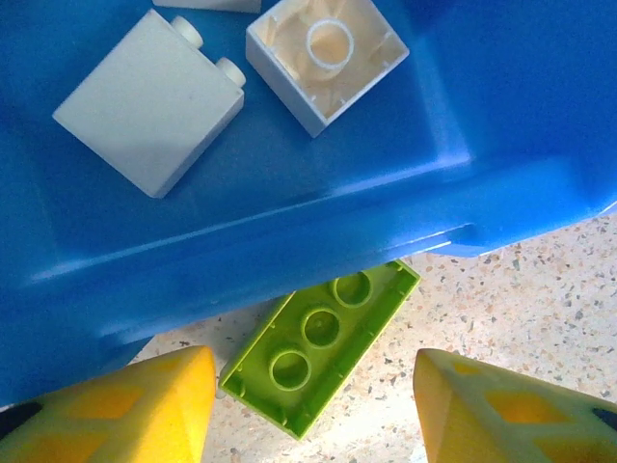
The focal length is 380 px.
**Question:** Which way in the image should the gripper move, vertically, to back off from the wide blue plastic tray located at (289, 241)? Reply with up or down. Answer in JSON.
**Answer:** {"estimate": "down"}

**Question:** Does the wide blue plastic tray located at (289, 241) have to move farther from or closer to the camera to get to the lime green rectangular plastic brick located at (323, 342)? Answer in JSON.
**Answer:** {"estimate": "farther"}

**Question:** Determine whether the gripper, moving straight ahead, would come within 2.5 centimetres of the lime green rectangular plastic brick located at (323, 342). Is it so? Answer in JSON.
**Answer:** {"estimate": true}

